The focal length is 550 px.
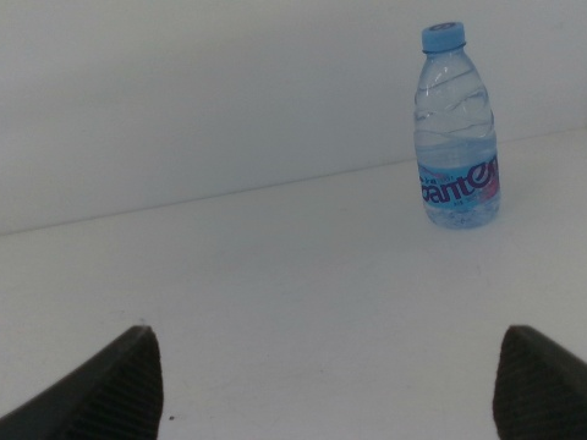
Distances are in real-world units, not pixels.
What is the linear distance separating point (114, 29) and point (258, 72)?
15.3 cm

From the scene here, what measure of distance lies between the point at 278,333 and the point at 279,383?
51mm

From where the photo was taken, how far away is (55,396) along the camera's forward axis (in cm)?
8.7

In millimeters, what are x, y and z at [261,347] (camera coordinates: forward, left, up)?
(392, 23, -91)

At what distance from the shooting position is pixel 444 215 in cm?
46.6

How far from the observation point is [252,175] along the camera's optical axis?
642 millimetres

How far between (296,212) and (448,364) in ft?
0.89

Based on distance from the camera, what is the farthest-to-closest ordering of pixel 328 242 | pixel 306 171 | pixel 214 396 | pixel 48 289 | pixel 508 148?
pixel 306 171 → pixel 508 148 → pixel 48 289 → pixel 328 242 → pixel 214 396

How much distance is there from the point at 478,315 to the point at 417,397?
0.265ft

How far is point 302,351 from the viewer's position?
14.86 inches

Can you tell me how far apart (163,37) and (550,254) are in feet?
1.38

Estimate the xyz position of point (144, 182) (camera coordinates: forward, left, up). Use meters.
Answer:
(0.658, 0.177, 0.044)

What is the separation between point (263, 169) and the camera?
637mm

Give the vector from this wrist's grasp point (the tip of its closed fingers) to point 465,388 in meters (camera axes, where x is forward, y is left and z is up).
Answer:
(0.198, -0.091, -0.063)

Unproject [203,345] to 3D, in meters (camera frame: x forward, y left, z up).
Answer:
(0.410, 0.067, -0.093)

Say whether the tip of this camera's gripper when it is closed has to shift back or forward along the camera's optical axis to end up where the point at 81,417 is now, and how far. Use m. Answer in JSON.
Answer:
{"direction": "back", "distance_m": 0.036}

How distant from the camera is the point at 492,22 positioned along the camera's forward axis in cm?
54.1

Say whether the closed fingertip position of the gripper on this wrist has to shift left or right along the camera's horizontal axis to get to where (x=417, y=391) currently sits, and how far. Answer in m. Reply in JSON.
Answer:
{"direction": "right", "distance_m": 0.065}

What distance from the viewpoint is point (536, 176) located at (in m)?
0.52

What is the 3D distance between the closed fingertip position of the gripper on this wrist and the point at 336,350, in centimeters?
25.9

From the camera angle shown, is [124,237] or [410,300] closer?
[410,300]

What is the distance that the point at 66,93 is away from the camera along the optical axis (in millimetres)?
610

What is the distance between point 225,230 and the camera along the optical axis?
0.57m

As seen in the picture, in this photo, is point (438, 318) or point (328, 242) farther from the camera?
point (328, 242)

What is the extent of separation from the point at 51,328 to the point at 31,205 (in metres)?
0.26

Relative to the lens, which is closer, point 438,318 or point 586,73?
point 438,318

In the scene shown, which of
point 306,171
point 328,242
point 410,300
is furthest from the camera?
point 306,171
